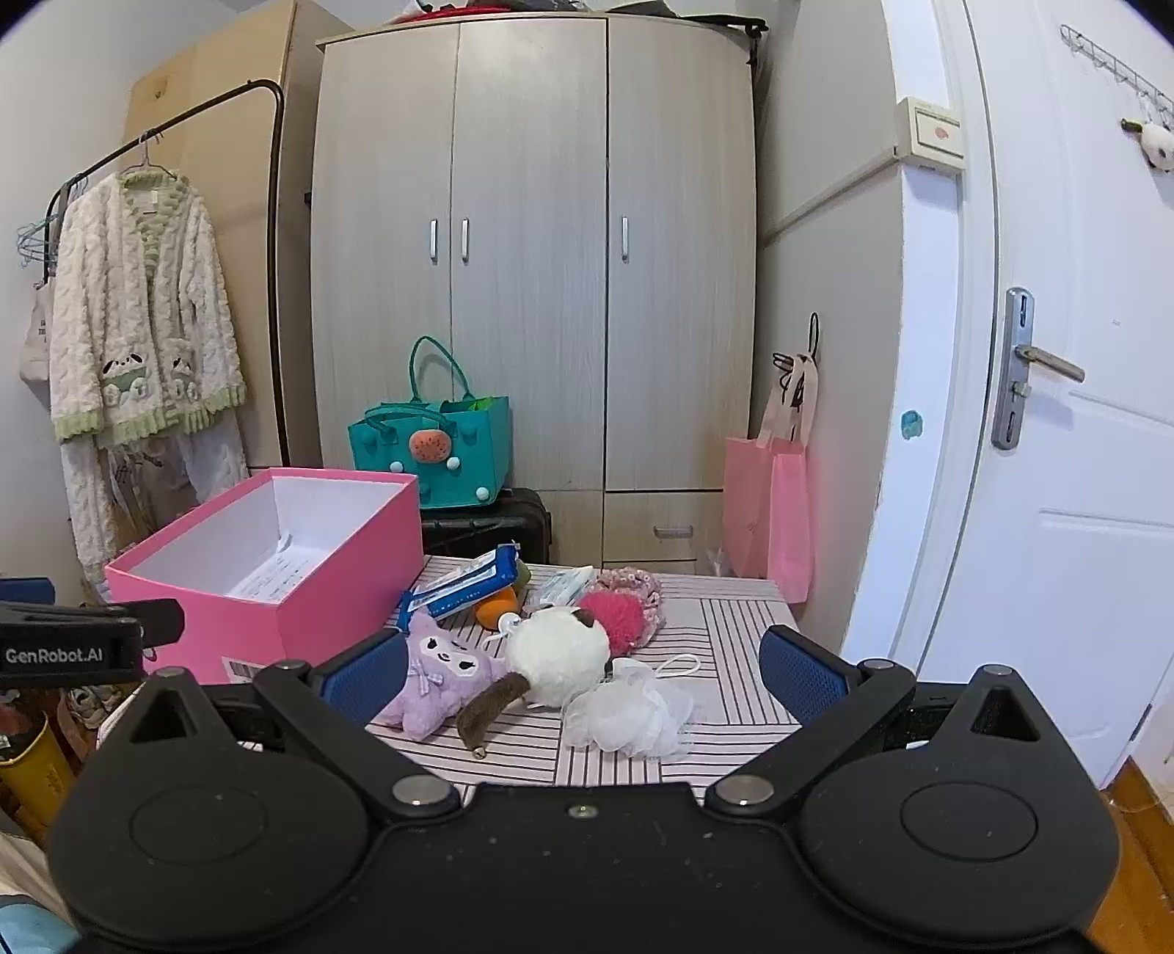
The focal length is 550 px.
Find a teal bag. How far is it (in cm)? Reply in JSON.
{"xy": [458, 445], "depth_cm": 107.7}
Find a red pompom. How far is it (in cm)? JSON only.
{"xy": [617, 610], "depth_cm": 45.8}
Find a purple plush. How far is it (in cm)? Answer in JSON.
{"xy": [446, 674], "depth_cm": 38.4}
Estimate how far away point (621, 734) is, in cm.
33.5
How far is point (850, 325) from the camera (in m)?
0.73
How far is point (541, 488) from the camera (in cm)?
132.4
